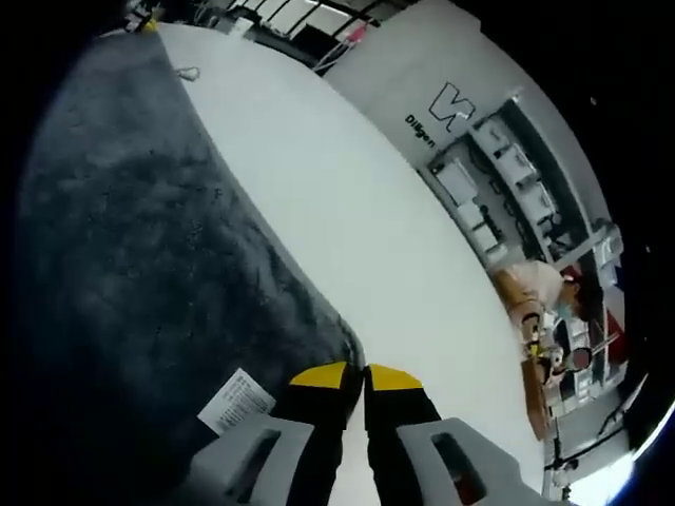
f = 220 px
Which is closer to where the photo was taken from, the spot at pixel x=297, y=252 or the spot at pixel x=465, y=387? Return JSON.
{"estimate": "spot at pixel x=297, y=252"}
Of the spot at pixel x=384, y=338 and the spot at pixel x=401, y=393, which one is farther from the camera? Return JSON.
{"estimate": "spot at pixel x=384, y=338"}
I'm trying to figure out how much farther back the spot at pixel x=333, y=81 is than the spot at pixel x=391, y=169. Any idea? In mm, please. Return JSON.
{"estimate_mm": 1593}
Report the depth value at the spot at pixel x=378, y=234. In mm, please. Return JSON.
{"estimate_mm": 245}
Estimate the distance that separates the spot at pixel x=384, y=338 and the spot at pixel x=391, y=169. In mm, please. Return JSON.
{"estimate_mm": 434}
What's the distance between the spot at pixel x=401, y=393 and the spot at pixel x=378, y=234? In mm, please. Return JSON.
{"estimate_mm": 187}
